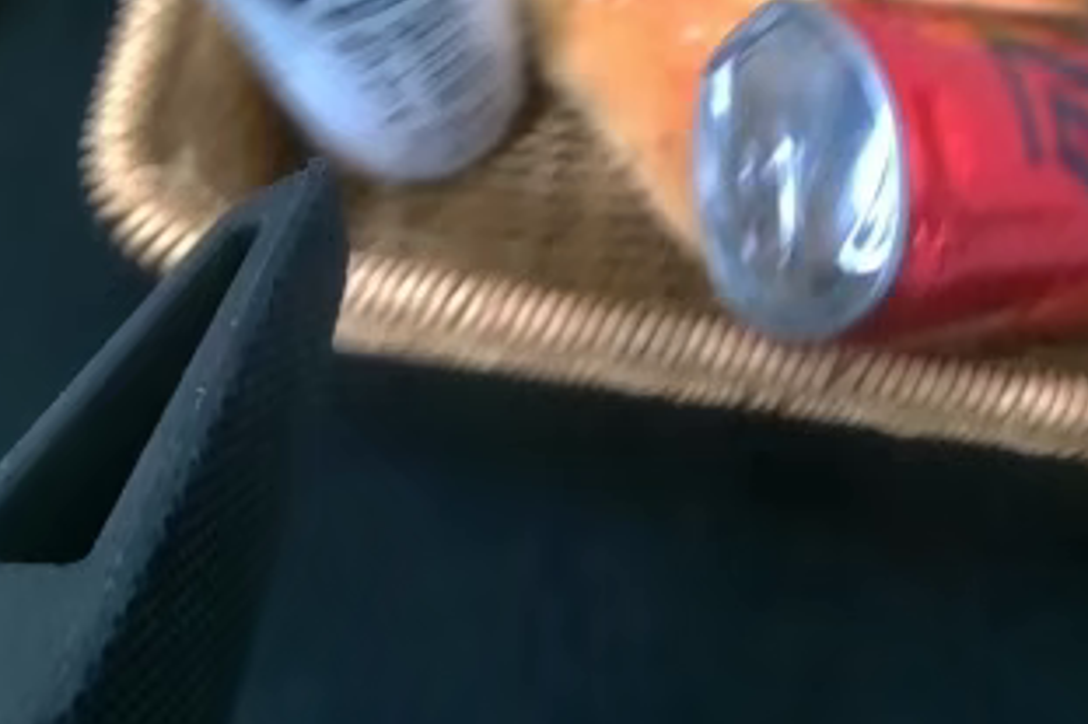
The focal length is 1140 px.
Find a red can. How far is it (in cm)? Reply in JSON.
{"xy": [939, 148], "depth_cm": 16.0}
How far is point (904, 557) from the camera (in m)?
0.252
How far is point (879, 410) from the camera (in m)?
0.248
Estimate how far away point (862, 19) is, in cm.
16.7
